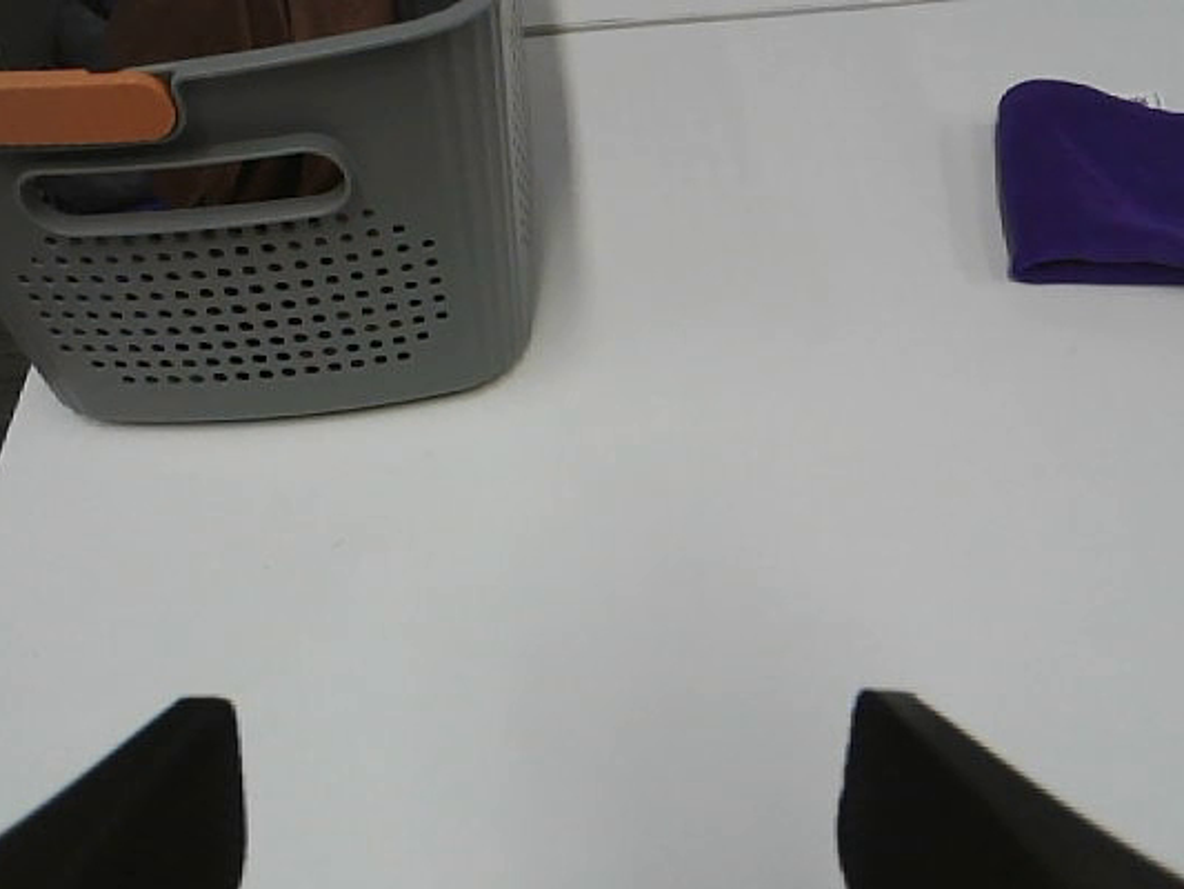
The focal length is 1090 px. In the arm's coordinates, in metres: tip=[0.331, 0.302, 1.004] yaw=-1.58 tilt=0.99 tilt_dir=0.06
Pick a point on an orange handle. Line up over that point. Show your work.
Orange handle: at (1, 101)
Spot straight below the gripper: below the picture
Offset right in the picture ~ -0.180 m
Offset up in the picture ~ 0.263 m
Picture right, in the arm's axes = (cos(yaw), sin(yaw)) = (cos(-1.58), sin(-1.58)) = (-0.009, -1.000)
Picture up, in the arm's axes = (-sin(yaw), cos(yaw)) = (1.000, -0.009)
Move = offset right * picture right + offset up * picture up = -0.180 * (-0.009, -1.000) + 0.263 * (1.000, -0.009) = (0.265, 0.178) m
Goal = tip + move = (0.331, 0.302) + (0.265, 0.178) = (0.596, 0.480) m
Length of the move = sqrt(0.265**2 + 0.178**2) = 0.319 m
Already lined up (within 0.02 m)? 0.319 >= 0.02, so no
